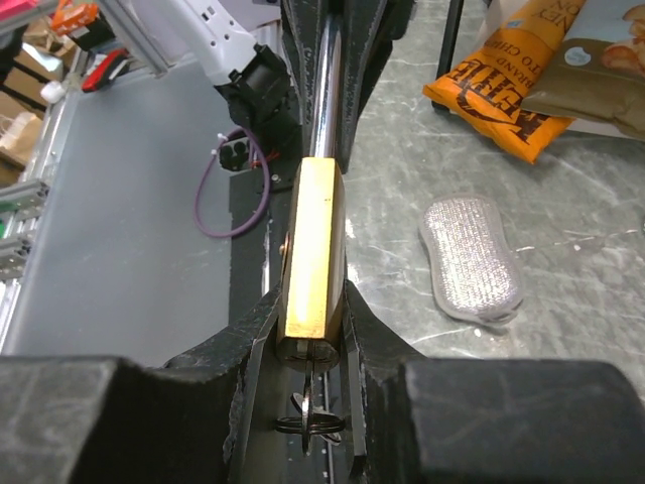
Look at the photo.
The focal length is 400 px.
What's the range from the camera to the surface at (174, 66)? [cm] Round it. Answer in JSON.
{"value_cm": 79}
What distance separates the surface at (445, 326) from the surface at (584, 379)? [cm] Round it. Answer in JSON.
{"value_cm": 42}
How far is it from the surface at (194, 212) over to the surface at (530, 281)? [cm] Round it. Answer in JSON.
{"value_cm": 46}
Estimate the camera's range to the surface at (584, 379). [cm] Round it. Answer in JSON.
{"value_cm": 3}
